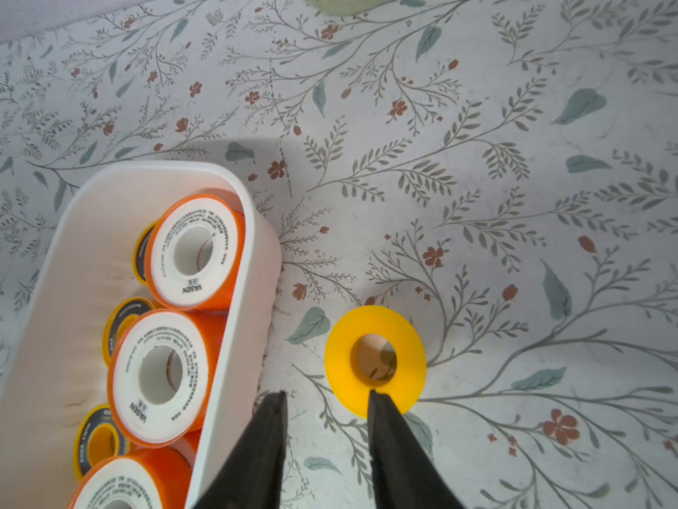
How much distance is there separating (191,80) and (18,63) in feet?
1.162

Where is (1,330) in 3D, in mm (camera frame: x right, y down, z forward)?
(-359, 76, 285)

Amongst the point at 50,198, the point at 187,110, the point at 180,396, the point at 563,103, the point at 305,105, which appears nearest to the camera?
the point at 180,396

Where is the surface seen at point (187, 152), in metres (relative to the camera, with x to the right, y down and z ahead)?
(-0.151, -0.095, 0.275)

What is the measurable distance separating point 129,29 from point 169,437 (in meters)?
0.448

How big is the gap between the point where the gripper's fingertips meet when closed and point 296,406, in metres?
0.112

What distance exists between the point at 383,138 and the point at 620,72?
0.512ft

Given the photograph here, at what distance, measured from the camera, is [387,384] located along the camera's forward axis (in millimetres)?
163

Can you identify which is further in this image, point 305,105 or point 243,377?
point 305,105

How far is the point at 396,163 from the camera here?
21.7 centimetres

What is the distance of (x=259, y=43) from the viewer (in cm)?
28.4

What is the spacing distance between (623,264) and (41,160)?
1.862 feet

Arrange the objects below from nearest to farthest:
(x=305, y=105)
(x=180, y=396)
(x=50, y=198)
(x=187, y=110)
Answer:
1. (x=180, y=396)
2. (x=305, y=105)
3. (x=187, y=110)
4. (x=50, y=198)

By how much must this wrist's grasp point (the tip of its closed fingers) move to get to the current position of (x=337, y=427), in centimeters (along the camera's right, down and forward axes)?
(0.3, 5.5, 9.0)

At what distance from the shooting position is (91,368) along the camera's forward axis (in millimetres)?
218

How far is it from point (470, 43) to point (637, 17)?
0.336ft

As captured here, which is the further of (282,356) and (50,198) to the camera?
(50,198)

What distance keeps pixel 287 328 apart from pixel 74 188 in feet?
0.999

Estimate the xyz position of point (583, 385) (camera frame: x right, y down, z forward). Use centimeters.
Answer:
(13.3, 6.7, 16.3)

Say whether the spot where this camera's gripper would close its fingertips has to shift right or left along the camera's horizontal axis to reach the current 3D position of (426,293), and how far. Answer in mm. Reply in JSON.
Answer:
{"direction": "right", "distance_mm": 61}

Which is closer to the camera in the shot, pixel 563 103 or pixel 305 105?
pixel 563 103

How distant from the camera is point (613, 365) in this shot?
0.162 metres

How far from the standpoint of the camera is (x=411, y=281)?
19.6cm

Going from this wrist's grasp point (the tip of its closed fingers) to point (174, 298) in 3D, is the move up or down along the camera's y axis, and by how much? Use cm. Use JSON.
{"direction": "up", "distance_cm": 2.3}

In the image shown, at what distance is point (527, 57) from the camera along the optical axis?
0.696 feet

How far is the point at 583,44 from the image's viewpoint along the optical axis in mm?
204

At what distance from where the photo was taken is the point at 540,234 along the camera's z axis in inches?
7.26
